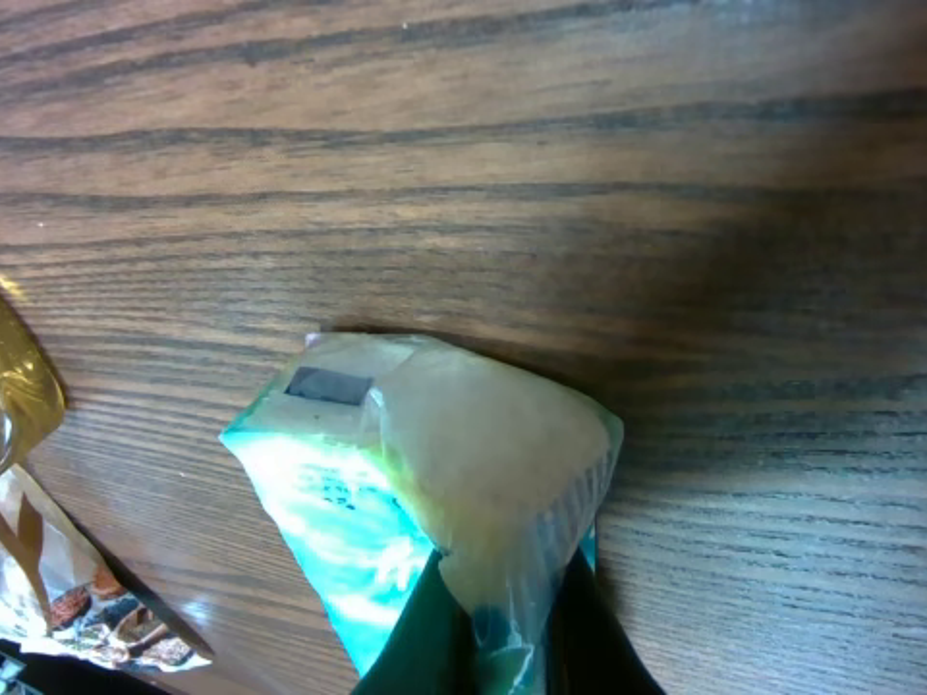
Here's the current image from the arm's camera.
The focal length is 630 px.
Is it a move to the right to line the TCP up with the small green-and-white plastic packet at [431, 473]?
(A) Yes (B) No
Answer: B
